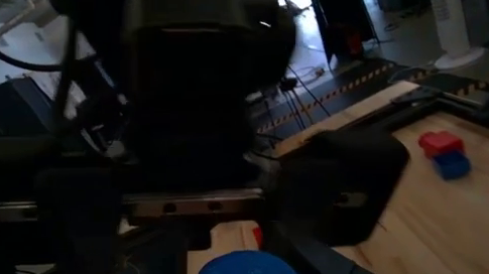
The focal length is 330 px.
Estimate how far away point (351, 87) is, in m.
3.113
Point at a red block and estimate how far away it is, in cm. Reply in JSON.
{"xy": [439, 142], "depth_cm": 43.8}
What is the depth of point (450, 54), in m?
2.548
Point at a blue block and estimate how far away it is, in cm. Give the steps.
Pixel: (453, 166)
Edges: (448, 152), (455, 178)
Span in the image = √((455 - 448)² + (178 - 152)²) = 27 px
Real span ≈ 3.5 cm
Depth = focal length · real span / span in the image = 330 · 3.5 / 27 = 42.8 cm
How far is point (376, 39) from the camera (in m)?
3.531
